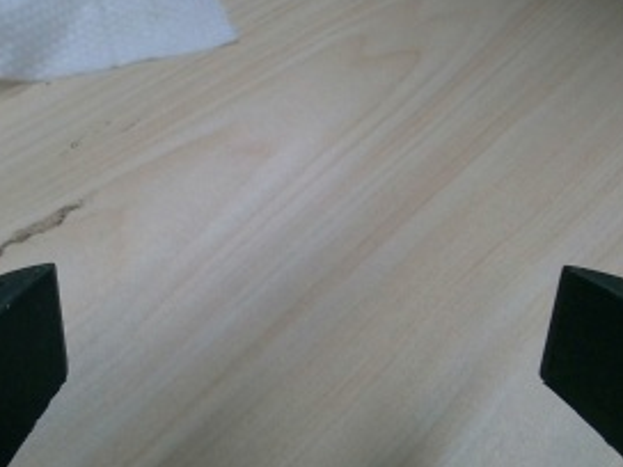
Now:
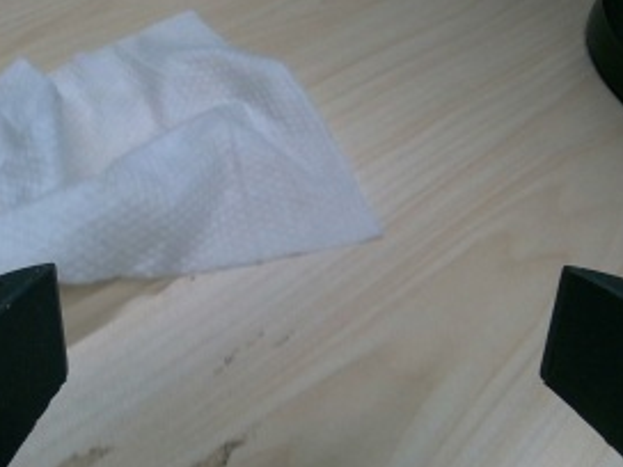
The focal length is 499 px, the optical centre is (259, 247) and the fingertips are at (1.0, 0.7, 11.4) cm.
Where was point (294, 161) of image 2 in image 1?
out of view
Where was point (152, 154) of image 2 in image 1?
out of view
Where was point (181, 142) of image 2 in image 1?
out of view
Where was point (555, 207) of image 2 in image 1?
[414, 13]
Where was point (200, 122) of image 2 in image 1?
out of view
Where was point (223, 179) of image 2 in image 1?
out of view
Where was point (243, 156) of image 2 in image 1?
out of view
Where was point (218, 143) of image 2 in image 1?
out of view
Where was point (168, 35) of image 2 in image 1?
out of view
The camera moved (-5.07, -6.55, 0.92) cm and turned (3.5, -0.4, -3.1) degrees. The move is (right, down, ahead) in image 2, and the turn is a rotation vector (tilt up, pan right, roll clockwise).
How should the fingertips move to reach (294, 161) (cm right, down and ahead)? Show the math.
Same point in image 1: out of view, so can't triangulate
Estimated depth ≈ 20.5 cm
Right of the camera = (x − centre x) × depth / focal length = (294 − 259) × 20.5 / 499 = 1.4 cm
Down from the camera = (y − centre y) × depth / focal length = (161 − 247) × 20.5 / 499 = -3.5 cm
From the fingertips = (right, down, depth) − fingertips = (1.4, -3.5, 20.5) − (1.0, 0.7, 11.4) = (0.4, -4.2, 9.1) cm
If I closed now, would that point be between the fingertips? no
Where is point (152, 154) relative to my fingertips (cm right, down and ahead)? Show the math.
Same point in image 1: out of view, so can't triangulate
Estimated depth ≈ 18.4 cm
Right of the camera = (x − centre x) × depth / focal length = (152 − 259) × 18.4 / 499 = -3.9 cm
Down from the camera = (y − centre y) × depth / focal length = (154 − 247) × 18.4 / 499 = -3.4 cm
From the fingertips = (right, down, depth) − fingertips = (-3.9, -3.4, 18.4) − (1.0, 0.7, 11.4) = (-4.9, -4.1, 7.0) cm
If I closed now, would that point be between the fingertips? no
